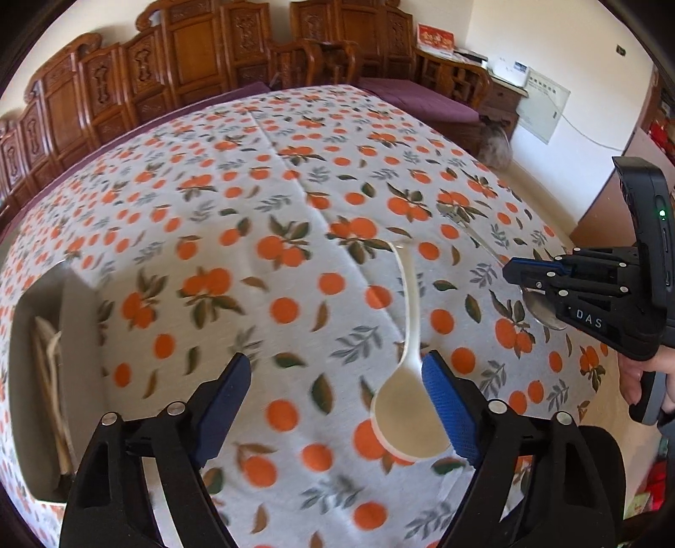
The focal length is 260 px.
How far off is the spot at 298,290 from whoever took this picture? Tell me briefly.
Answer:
Roughly 19.6 cm.
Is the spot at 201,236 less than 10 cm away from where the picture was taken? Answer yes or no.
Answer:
No.
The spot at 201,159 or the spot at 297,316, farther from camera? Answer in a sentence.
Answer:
The spot at 201,159 is deeper.
